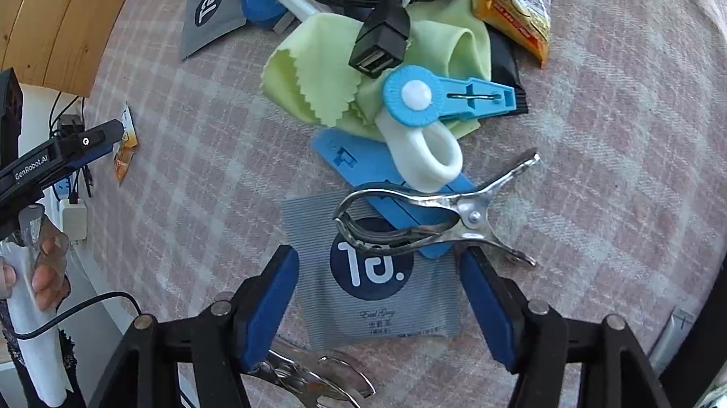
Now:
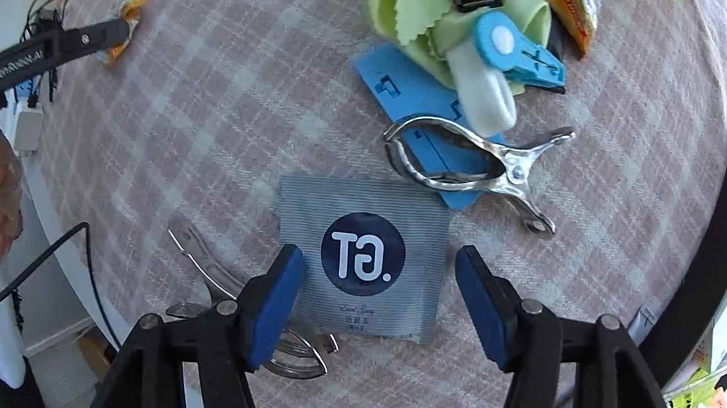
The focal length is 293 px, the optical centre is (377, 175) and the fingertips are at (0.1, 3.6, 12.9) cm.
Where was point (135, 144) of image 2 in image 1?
[166, 232]
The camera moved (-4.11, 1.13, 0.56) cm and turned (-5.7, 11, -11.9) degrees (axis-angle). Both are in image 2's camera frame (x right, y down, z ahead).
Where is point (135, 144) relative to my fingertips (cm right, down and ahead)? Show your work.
In image 1: (166, 232)
Lens distortion: large, but it mostly cancels out here
With the camera's turn undone = (166, 232) rotated by (5.7, -11, 11.9) degrees = (62, 151)
Disparity in x = 62 - 135 = -73 px
Pixels from centre = 62 - 377 = -315 px
Depth = (focal length * move right - pixels from centre * move ahead) / disparity = (293 * (-4.11) - (-315) * 0.56) / (-73) = (-1204.23 - (-176.4)) / (-73) = -1027.83 / (-73) = 14.1 cm
Right of the camera ≈ -15.8 cm
Down from the camera ≈ -2.0 cm
Offset = (right, down, depth) - fingertips = (-15.8, -2.0, 14.1) - (0.1, 3.6, 12.9) = (-15.9, -5.6, 1.2) cm
If I closed now, would that point be between the fingertips? no
